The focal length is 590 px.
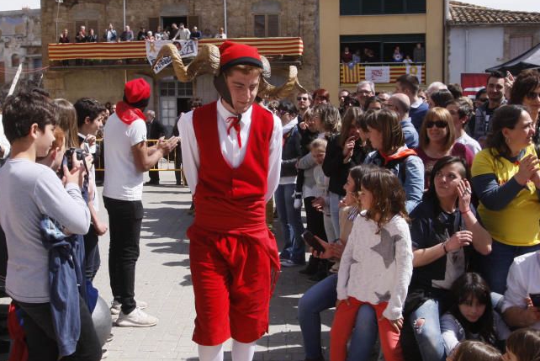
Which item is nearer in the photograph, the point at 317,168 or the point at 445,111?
the point at 445,111

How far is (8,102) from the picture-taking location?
3126 millimetres

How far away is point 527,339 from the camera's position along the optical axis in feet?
8.47

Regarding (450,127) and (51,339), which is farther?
(450,127)

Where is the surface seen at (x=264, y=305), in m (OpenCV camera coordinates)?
(-0.03, 0.68, 3.28)

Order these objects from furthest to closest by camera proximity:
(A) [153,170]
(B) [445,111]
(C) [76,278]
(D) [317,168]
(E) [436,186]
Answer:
1. (A) [153,170]
2. (D) [317,168]
3. (B) [445,111]
4. (E) [436,186]
5. (C) [76,278]

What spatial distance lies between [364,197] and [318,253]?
0.62 metres

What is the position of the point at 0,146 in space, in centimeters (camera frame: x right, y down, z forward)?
(-203, -25, 433)

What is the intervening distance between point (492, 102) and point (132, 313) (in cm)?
434

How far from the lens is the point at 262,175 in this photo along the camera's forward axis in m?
3.24

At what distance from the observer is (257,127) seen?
3213mm

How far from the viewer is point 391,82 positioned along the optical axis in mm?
26690

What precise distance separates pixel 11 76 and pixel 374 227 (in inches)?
1638

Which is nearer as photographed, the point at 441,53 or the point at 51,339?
the point at 51,339

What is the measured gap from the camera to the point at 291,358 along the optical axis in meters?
4.08

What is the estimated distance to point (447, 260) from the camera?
3638 millimetres

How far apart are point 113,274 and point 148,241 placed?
114 inches

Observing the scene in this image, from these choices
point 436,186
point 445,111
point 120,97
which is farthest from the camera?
point 120,97

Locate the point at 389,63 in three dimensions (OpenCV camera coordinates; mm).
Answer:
(5472, -5397, 26953)

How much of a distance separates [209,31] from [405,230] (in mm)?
25133

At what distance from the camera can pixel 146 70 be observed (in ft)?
88.5

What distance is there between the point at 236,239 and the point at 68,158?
1.14 metres

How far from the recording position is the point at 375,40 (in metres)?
27.3
